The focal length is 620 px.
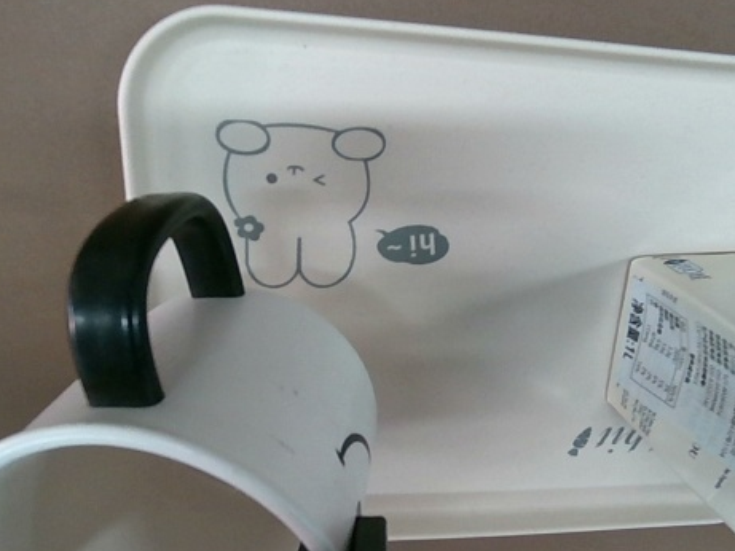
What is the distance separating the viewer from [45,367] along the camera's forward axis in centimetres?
24.5

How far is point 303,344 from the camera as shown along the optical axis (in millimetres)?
165

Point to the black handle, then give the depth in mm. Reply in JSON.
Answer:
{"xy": [128, 296], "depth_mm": 114}

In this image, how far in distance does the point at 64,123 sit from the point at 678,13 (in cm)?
22.2

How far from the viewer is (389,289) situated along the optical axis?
250mm

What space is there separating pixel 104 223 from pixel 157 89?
0.345 feet

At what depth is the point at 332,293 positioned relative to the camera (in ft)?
0.813

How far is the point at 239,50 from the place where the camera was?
8.39 inches

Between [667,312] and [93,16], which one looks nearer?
[93,16]

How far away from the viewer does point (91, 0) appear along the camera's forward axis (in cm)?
20.6

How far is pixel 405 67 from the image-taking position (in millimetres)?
221

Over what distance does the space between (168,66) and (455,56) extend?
98 mm

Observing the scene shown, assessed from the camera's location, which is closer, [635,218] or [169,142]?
[169,142]

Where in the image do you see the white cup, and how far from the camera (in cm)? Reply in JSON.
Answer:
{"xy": [192, 454], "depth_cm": 11.6}

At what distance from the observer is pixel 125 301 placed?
0.114 metres

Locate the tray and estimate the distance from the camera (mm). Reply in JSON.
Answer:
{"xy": [542, 136], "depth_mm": 235}

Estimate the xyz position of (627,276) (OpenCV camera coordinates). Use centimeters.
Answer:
(11.1, 0.0, 26.0)

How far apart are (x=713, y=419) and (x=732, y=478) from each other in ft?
0.070

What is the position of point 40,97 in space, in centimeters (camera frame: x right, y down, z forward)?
(-10.9, -5.9, 21.4)
